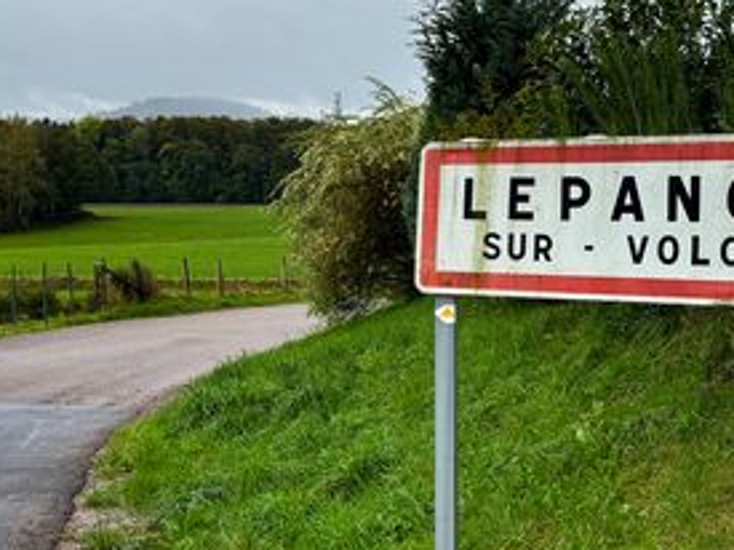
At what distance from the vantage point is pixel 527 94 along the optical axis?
10.0 metres

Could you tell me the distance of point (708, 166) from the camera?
13.9 ft

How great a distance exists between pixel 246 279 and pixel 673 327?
44436mm

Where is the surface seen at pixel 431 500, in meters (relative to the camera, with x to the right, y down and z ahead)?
(0.32, 1.15, 6.12)

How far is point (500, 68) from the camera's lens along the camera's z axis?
41.7 feet

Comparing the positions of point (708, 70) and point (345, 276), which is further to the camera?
point (345, 276)

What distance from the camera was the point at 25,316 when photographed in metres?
35.5

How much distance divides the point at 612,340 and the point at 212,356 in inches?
601

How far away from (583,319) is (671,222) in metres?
4.00

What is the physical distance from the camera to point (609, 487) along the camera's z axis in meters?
5.27

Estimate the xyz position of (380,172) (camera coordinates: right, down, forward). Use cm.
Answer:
(16, -130, 1507)

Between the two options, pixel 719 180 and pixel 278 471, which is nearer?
pixel 719 180

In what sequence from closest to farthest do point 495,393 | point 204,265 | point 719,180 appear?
point 719,180
point 495,393
point 204,265

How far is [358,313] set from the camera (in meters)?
15.8

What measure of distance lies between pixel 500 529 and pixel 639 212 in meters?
1.70

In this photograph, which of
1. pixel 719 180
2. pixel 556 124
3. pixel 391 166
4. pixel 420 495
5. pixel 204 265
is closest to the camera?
pixel 719 180

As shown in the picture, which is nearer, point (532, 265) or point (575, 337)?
point (532, 265)

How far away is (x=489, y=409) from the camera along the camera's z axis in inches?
287

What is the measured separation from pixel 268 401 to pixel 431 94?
420 centimetres

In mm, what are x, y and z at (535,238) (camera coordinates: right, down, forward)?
(636, -138, 4564)

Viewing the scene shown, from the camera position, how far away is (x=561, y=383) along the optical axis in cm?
714

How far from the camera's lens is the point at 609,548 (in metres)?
4.69

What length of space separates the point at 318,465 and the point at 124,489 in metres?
2.09
